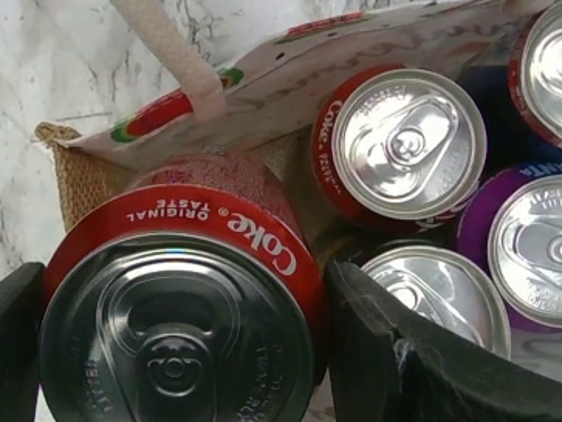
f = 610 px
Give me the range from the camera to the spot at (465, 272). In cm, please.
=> 19.2
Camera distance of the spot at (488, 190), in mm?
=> 231
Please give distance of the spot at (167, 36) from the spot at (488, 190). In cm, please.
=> 13.1
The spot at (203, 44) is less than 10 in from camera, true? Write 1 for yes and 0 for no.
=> 0
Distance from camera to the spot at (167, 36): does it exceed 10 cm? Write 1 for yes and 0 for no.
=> 1
